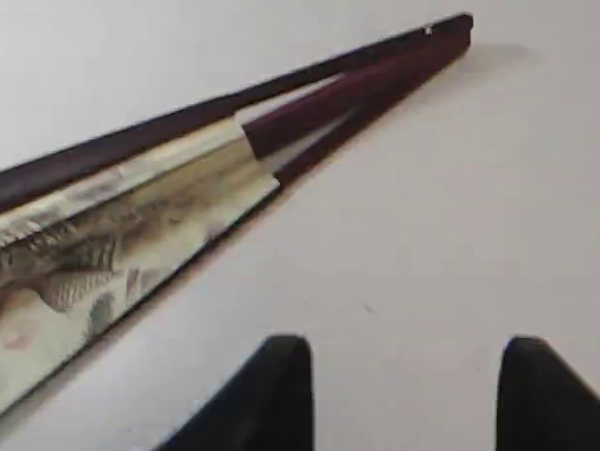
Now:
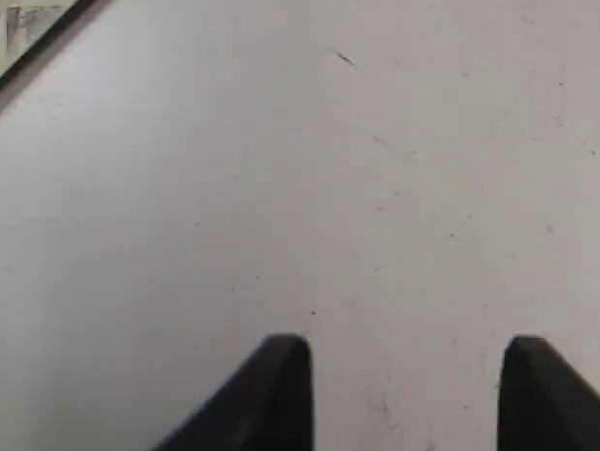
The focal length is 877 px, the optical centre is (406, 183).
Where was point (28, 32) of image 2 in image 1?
[143, 286]
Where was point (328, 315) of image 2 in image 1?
out of view
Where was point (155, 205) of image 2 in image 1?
hidden
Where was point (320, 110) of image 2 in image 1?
[347, 349]
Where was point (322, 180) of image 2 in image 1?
[345, 400]
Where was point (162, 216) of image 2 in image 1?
hidden
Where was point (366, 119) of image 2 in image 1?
[379, 357]
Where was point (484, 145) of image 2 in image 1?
[464, 379]
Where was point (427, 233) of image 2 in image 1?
[420, 442]
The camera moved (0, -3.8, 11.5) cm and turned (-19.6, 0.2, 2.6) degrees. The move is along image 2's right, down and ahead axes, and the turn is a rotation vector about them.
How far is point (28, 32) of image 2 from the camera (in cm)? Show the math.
Same point in image 1: (143, 286)
Lens distortion: small
Corrected for the turn = (143, 286) rotated by (19.6, -0.2, -2.6) degrees = (133, -5)
Disparity in x = 133 - 28 = 105 px
Pixels from centre = 133 - 406 = -273 px
Depth = (focal length · move right - pixels from centre · move ahead) / disparity = (877 · 0 - (-273) · 11.5) / 105 = (0 - (-3139.5)) / 105 = 3139.5 / 105 = 29.9 cm
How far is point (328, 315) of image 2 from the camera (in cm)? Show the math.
Same point in image 1: out of view, so can't triangulate
Depth ≈ 27.5 cm
